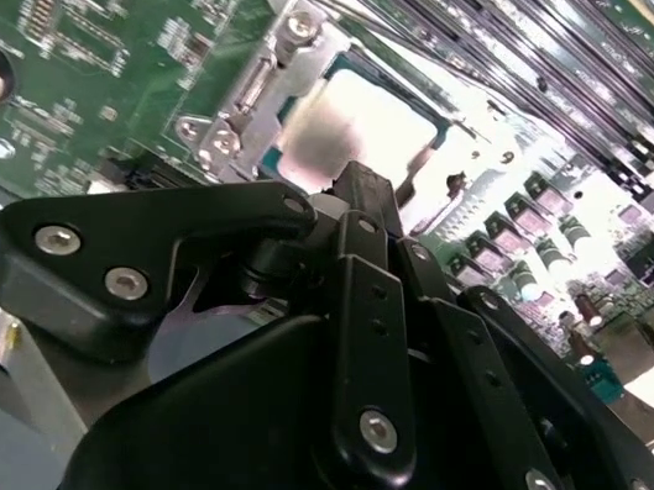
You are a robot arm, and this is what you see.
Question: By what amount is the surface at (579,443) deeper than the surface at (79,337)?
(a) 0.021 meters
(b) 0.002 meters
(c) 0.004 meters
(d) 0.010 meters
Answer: a

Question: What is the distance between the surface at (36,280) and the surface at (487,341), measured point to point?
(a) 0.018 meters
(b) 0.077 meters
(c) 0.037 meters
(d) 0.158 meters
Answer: b

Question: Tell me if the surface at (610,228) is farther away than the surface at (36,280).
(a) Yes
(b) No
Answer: a

